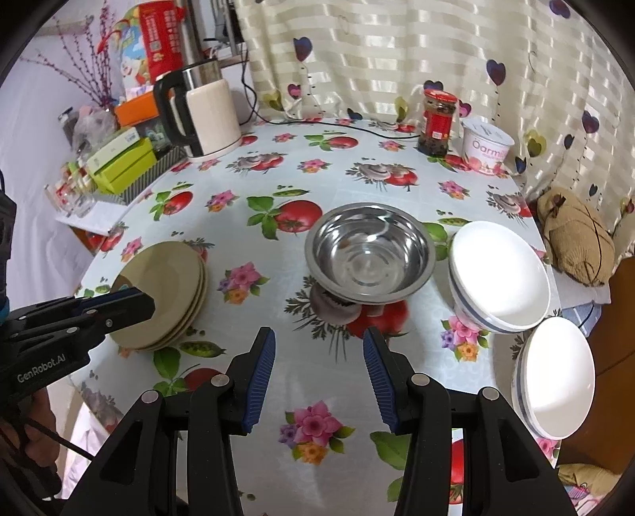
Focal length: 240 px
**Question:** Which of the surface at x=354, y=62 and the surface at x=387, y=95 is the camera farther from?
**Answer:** The surface at x=387, y=95.

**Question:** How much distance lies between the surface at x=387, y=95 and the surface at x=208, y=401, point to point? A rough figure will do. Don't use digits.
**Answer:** Sixty-three centimetres.

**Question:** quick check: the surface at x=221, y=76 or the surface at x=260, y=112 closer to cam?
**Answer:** The surface at x=221, y=76.

